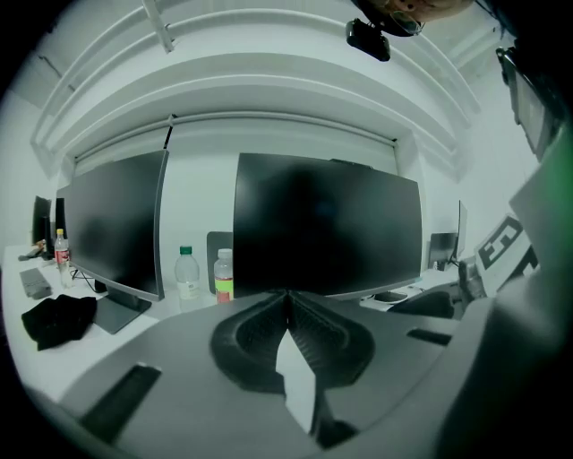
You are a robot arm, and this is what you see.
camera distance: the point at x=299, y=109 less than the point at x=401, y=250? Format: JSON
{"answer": false}
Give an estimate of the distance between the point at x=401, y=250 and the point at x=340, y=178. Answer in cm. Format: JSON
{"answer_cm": 25.7}
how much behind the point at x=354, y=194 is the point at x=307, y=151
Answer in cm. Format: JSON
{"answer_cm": 47.7}
